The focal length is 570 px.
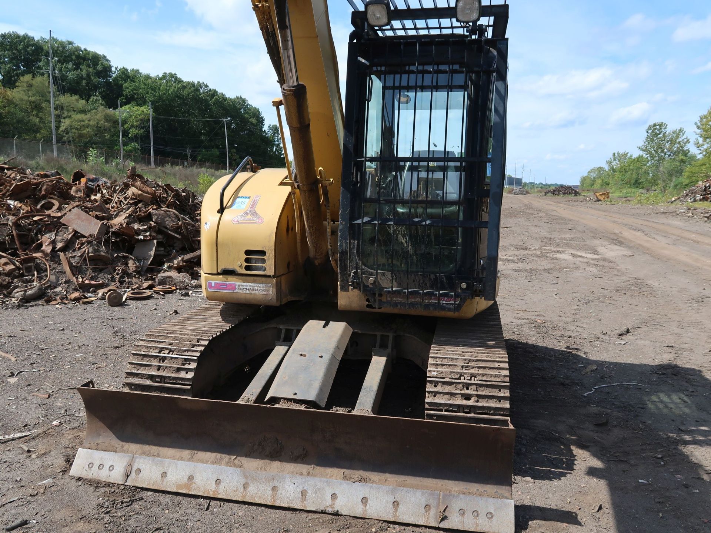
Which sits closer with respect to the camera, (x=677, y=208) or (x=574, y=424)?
(x=574, y=424)

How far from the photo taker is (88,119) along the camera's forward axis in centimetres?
4578

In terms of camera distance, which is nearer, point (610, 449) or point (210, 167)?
point (610, 449)

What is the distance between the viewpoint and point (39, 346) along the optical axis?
619 centimetres

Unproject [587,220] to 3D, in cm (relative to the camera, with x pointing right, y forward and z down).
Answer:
(922, 2250, -183)

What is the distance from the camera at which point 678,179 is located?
43594mm

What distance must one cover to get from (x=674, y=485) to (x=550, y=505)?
2.89 ft

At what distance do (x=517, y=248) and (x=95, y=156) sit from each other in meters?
20.6

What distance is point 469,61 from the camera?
3.71 metres

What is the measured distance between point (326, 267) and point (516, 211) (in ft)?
79.5

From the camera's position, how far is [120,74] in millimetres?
60688

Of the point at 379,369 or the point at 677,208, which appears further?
the point at 677,208

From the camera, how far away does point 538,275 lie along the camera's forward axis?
457 inches

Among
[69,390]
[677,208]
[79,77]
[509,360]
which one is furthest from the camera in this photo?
[79,77]

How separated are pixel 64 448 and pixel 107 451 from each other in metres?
0.49

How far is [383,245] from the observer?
12.7 feet

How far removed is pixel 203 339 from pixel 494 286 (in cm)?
209

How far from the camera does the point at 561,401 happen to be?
4914mm

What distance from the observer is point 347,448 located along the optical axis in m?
3.46

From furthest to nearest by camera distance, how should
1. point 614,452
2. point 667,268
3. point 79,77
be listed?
point 79,77, point 667,268, point 614,452

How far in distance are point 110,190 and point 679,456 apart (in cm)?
1100

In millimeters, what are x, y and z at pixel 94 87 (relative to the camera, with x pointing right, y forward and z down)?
(-27201, 59031, -18656)

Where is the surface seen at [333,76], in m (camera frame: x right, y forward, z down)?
(-0.16, 4.13, -1.39)
